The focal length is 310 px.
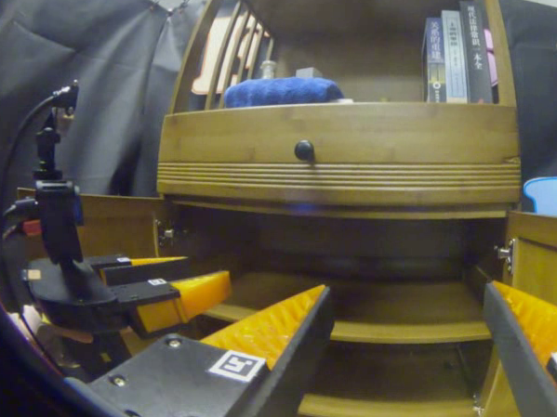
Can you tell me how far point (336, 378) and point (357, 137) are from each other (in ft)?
2.096

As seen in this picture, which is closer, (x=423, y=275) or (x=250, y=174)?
(x=250, y=174)

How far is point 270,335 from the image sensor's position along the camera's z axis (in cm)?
11.2

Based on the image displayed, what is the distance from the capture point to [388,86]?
0.688 m

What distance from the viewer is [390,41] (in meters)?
0.693

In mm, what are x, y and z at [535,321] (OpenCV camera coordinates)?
(92, 59, 79)

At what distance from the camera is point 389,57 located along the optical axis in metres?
0.691

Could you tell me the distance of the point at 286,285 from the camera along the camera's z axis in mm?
645

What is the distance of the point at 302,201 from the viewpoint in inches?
15.22

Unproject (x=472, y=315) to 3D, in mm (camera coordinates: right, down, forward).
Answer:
(295, 220, 393)

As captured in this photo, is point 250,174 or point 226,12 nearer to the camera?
point 250,174

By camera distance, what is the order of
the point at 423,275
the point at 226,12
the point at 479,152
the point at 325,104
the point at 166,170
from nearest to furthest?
the point at 479,152
the point at 325,104
the point at 166,170
the point at 423,275
the point at 226,12

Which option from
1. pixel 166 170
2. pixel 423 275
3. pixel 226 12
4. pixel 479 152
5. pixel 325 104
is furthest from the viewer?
pixel 226 12

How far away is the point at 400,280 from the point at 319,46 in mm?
779

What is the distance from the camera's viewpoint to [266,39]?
2.717 ft

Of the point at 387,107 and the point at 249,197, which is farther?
the point at 249,197

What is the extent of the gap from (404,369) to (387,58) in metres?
0.964

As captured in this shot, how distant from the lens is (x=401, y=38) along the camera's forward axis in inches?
26.73

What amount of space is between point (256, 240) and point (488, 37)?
29.57 inches

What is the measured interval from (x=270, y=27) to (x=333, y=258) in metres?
0.784

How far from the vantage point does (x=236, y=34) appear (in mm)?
717

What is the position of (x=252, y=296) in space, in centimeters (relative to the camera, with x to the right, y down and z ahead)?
(-6.6, 19.9, 58.7)

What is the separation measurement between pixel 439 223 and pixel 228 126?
490 millimetres
